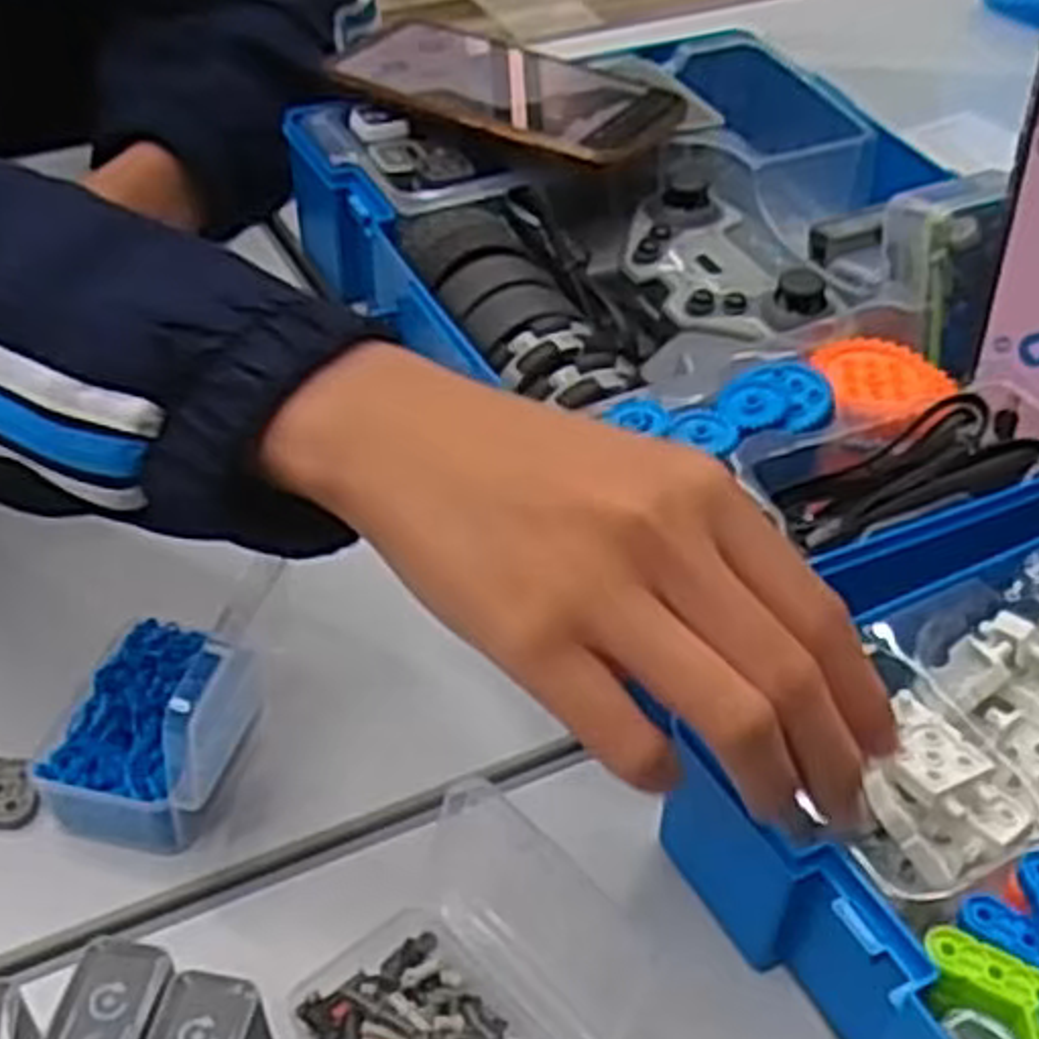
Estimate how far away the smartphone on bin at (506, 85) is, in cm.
61.4
